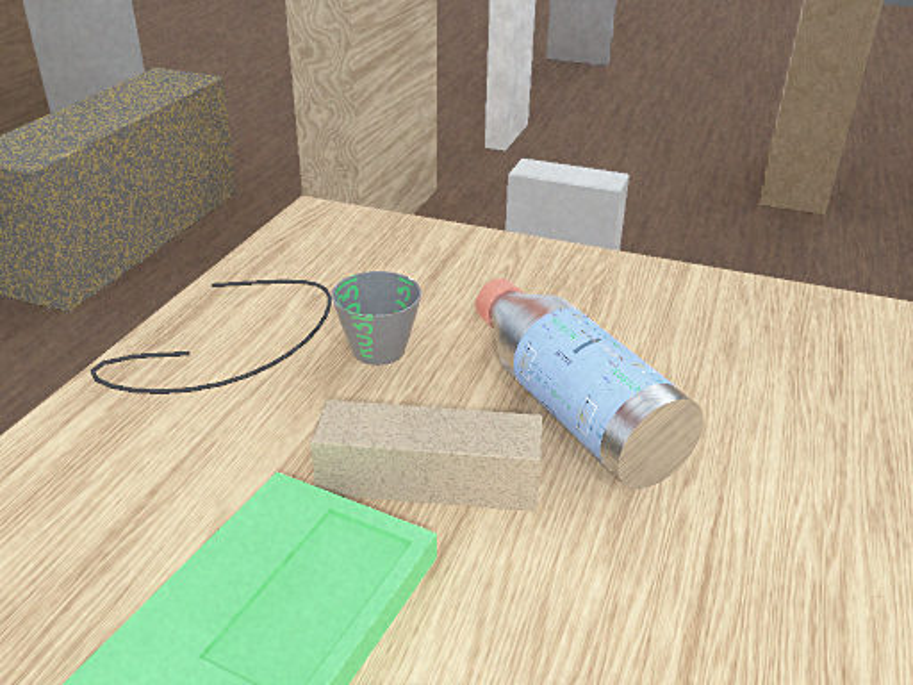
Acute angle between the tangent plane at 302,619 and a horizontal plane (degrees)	0
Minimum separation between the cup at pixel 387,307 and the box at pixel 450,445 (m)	0.073
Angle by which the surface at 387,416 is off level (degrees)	0
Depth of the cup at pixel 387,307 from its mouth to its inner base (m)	0.034
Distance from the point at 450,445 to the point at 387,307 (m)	0.162
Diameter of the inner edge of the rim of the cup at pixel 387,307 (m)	0.053
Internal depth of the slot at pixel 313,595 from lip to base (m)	0.003
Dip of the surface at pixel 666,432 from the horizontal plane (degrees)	90
